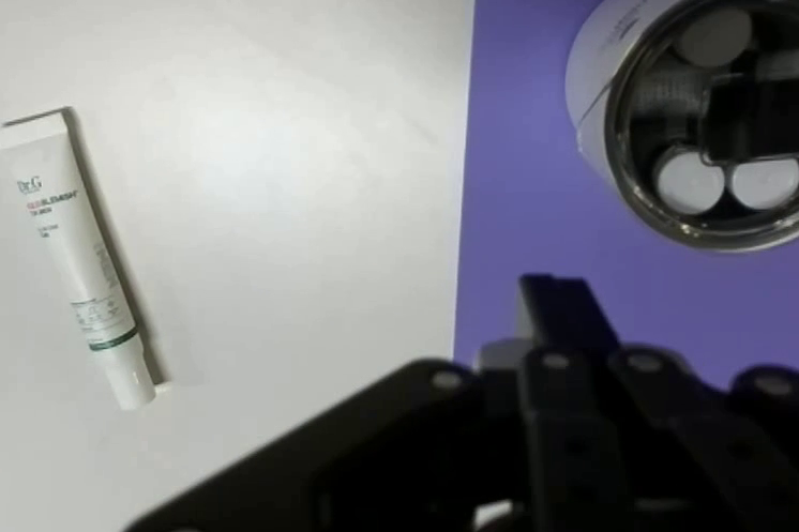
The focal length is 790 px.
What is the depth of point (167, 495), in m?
0.424
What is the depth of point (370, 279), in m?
0.374
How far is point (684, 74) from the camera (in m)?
0.249
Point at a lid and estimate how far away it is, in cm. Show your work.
Location: (118, 359)
Opposite edges: (115, 345), (139, 407)
Span in the image = sqrt((139 - 115)^2 + (407 - 345)^2) = 66 px
Physical span: about 3.4 cm
Depth = focal length * physical span / span in the image = 790 * 3.4 / 66 = 40.7 cm
